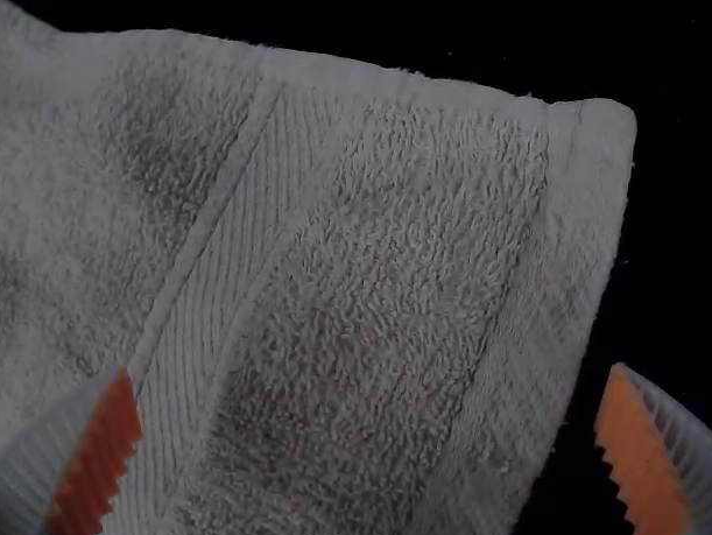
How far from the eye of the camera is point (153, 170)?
0.481ft

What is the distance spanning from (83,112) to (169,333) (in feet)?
0.233

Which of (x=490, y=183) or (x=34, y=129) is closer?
(x=490, y=183)

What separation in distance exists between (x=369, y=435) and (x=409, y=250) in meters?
0.037

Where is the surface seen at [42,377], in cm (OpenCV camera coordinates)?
(-8.0, 2.7, 14.4)

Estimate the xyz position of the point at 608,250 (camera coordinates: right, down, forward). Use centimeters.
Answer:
(4.8, -0.4, 11.4)

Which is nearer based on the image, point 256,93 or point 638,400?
point 638,400

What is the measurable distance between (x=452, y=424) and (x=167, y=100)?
10.3 cm

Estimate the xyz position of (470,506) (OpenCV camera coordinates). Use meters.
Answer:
(0.021, 0.044, 0.112)

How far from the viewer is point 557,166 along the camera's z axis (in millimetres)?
121

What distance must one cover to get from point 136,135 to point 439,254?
8.2 centimetres

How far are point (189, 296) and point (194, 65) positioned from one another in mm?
60

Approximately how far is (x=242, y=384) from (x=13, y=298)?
0.075 meters

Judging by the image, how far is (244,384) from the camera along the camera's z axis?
13.0cm

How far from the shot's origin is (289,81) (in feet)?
0.474

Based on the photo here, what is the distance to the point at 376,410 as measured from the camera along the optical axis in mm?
121

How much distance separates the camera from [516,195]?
0.399 feet

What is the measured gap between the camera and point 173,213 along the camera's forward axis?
5.63 inches

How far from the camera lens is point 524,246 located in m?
0.120

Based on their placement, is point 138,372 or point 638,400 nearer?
point 638,400

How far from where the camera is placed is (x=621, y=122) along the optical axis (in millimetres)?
119
